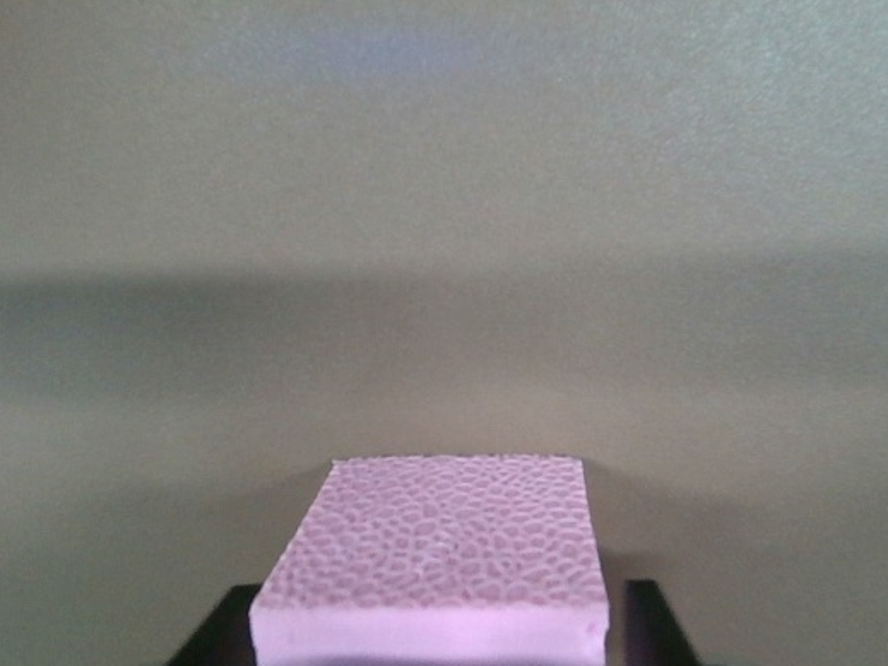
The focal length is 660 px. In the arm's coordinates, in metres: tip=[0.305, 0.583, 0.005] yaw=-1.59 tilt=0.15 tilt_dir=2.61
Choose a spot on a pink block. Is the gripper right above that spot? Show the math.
Pink block: at (428, 565)
Where the gripper would land: (452, 573)
Offset right in the picture ≈ 0.001 m
Offset up in the picture ≈ 0.032 m
Picture right, in the arm's axes = (cos(yaw), sin(yaw)) = (cos(-1.59), sin(-1.59)) = (-0.019, -1.000)
Picture up, in the arm's axes = (-sin(yaw), cos(yaw)) = (1.000, -0.019)
Move = offset right × picture right + offset up × picture up = 0.001 × (-0.019, -1.000) + 0.032 × (1.000, -0.019) = (0.032, -0.002) m
Goal = tip + move = (0.305, 0.583) + (0.032, -0.002) = (0.337, 0.581) m
Length of the move = √(0.032² + (-0.002)²) = 0.032 m
Lined up (within 0.02 m)? 0.032 ≥ 0.02, so no
